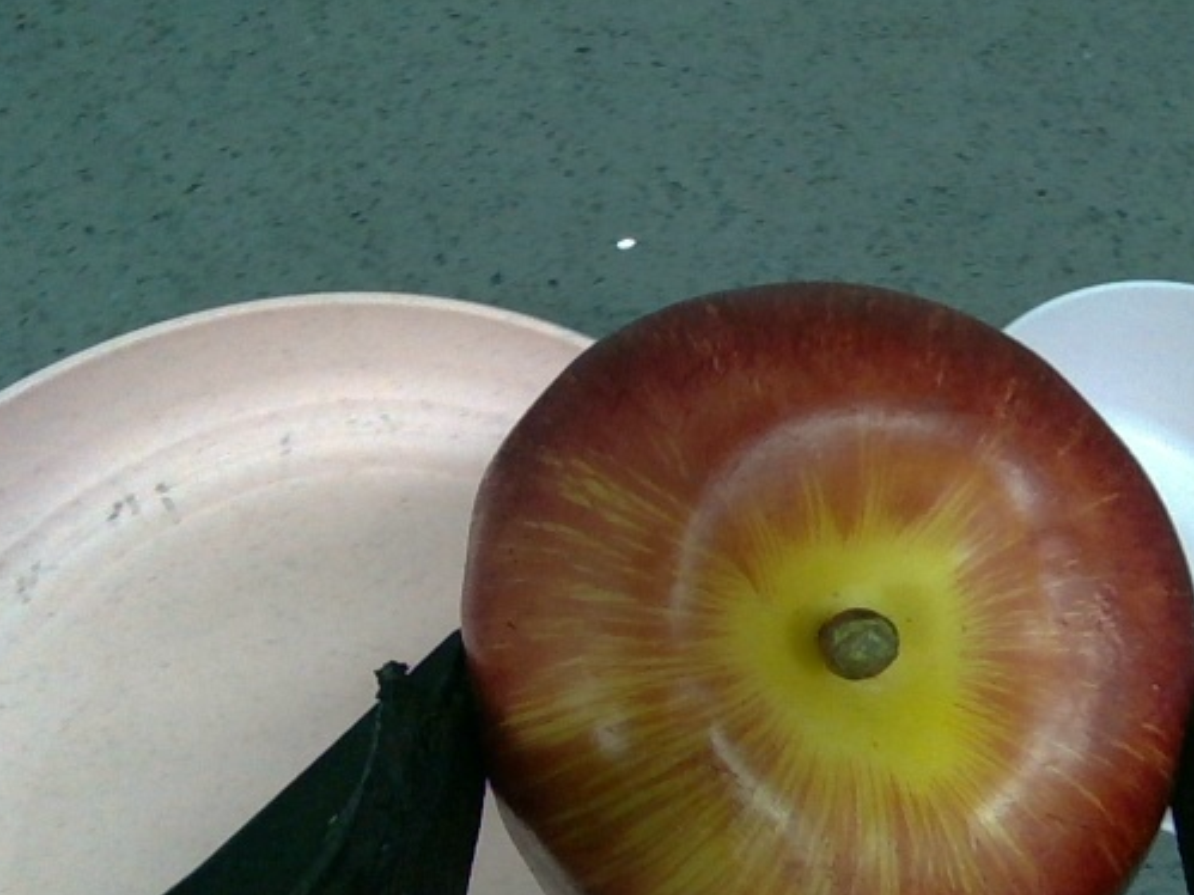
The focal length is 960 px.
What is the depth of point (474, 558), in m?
0.090
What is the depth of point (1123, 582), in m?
0.086
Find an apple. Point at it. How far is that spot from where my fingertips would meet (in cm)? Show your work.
Where the fingertips would meet: at (822, 672), depth ≈ 10.2 cm
Apple: at (831, 632), depth ≈ 8.2 cm
Ahead = object depth − fingertip depth = 8.2 − 10.2 = -2.0 cm
Right of the fingertips ≈ -0.1 cm
Down from the fingertips ≈ -0.7 cm
Total distance = √(ahead² + right² + down²) = √((-2.0)² + (-0.1)² + (-0.7)²) = 2.1 cm
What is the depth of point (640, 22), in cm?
28.5
